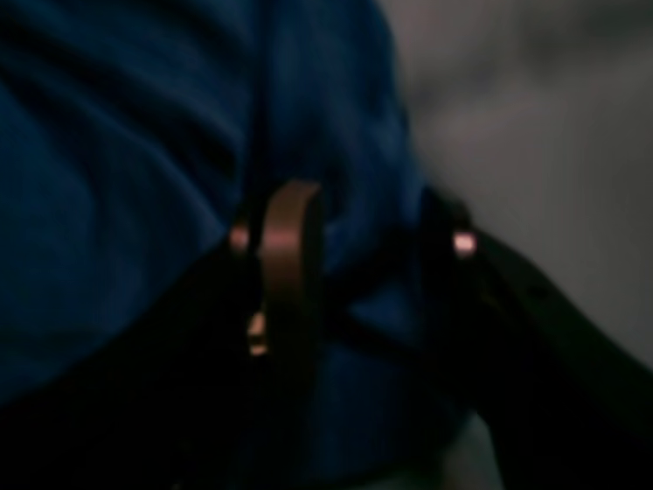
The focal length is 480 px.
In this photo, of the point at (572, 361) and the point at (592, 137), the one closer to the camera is the point at (572, 361).
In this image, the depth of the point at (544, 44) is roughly 0.118m.
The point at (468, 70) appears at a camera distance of 0.128m.
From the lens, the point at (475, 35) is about 0.127m away.
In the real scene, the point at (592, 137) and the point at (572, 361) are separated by 0.075m, point to point.
